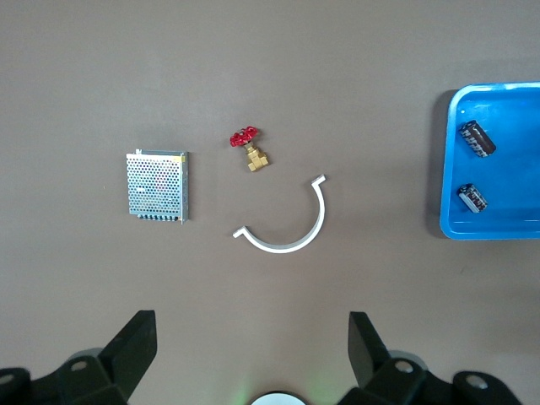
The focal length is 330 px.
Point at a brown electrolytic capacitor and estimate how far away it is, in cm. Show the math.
Pixel: (471, 131)
Edges: (465, 124), (489, 155)
Span in pixels = sqrt((489 - 465)^2 + (155 - 124)^2) = 39 px
True span: about 6.5 cm
Distance = focal length * true span / span in pixels = 330 * 6.5 / 39 = 55.0 cm
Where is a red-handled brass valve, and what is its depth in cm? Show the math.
Pixel: (257, 159)
Edges: (240, 130), (260, 167)
Span in pixels = sqrt((260 - 240)^2 + (167 - 130)^2) = 42 px
True span: about 7.1 cm
Distance = focal length * true span / span in pixels = 330 * 7.1 / 42 = 55.8 cm
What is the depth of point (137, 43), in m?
0.56
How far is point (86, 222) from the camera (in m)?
0.64
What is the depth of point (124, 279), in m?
0.66
